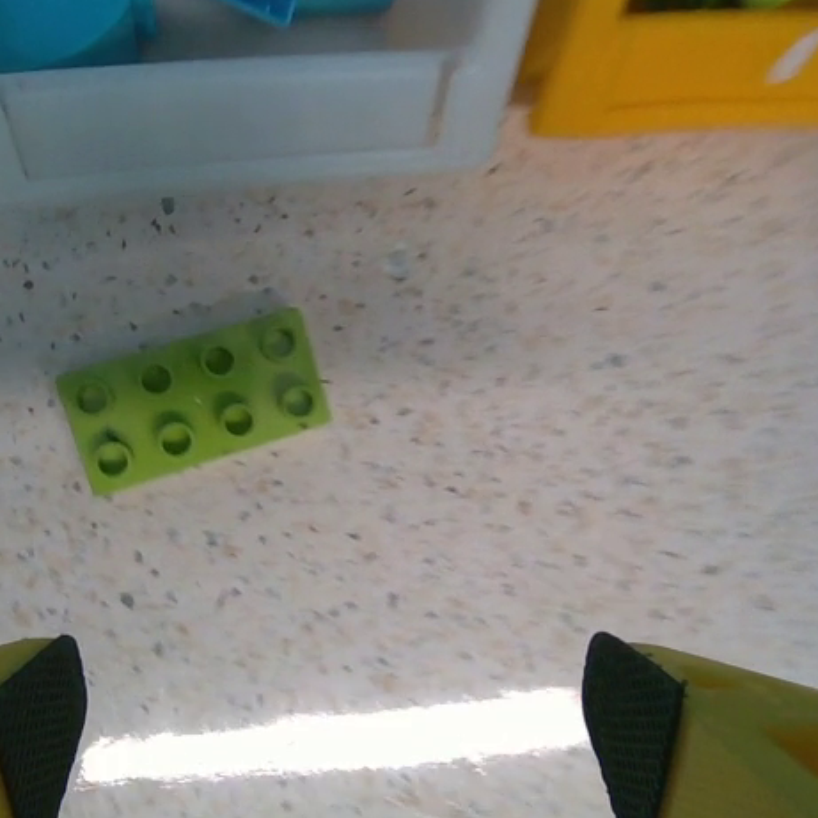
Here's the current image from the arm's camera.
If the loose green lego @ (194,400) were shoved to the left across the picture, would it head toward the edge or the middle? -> the edge
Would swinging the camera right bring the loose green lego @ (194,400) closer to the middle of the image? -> no
